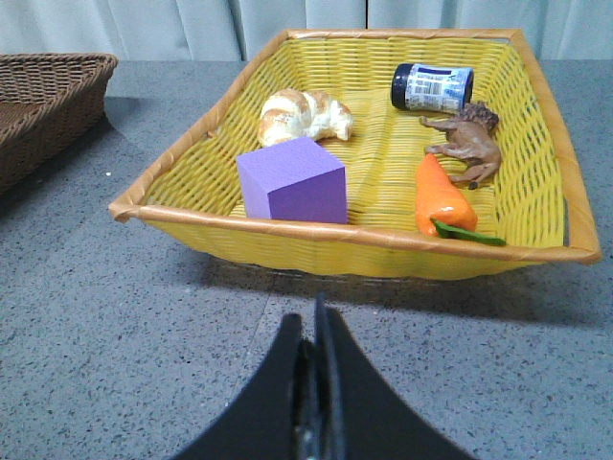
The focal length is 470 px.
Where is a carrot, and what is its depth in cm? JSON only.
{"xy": [442, 201], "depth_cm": 32.0}
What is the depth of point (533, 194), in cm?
32.9
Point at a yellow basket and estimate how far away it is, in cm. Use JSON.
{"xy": [186, 195], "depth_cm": 36.5}
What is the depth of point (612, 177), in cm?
42.0
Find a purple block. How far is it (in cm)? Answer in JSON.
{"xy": [292, 179], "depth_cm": 31.4}
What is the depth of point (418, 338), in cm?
29.7
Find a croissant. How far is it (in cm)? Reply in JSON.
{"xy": [292, 114], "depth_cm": 45.2}
